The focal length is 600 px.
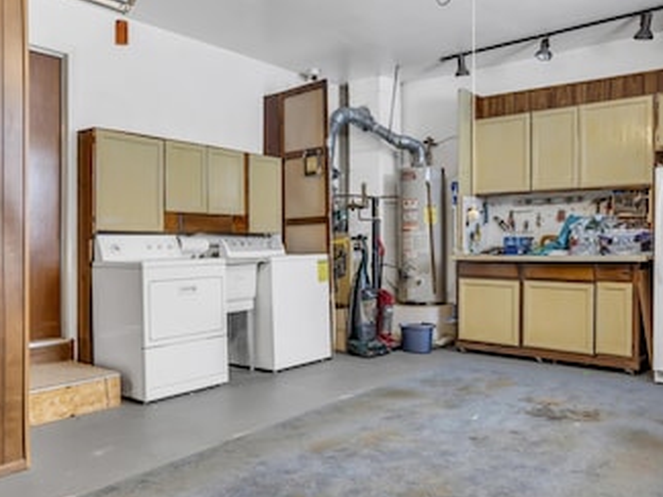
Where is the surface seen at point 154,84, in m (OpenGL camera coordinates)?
(-1.49, 1.38, -5.00)

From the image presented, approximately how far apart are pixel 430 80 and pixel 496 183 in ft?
5.05

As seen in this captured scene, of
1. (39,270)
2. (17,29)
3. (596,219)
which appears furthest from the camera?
(596,219)

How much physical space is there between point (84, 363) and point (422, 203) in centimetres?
344

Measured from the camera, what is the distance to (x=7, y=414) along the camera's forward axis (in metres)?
2.70

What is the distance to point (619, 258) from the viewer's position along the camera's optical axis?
4707mm

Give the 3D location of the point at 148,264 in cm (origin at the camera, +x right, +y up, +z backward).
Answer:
(-120, -10, -392)

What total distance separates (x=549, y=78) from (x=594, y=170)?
3.63ft

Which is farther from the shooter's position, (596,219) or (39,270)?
(596,219)

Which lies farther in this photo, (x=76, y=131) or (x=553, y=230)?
(x=553, y=230)

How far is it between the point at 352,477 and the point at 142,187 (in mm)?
2908

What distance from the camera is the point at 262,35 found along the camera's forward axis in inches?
205

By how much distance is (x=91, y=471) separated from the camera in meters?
2.74

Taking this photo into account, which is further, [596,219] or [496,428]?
[596,219]

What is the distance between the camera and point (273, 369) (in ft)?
15.6

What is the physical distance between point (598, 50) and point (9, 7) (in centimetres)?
480

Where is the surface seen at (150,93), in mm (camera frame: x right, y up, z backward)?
(-1511, 1300, -4967)

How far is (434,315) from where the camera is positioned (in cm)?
589

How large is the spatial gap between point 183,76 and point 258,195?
4.07 feet

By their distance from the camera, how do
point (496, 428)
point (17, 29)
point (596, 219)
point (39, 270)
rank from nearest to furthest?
point (17, 29)
point (496, 428)
point (39, 270)
point (596, 219)

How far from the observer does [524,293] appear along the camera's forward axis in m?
5.22

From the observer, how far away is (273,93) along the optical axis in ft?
20.0

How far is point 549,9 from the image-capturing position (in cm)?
468
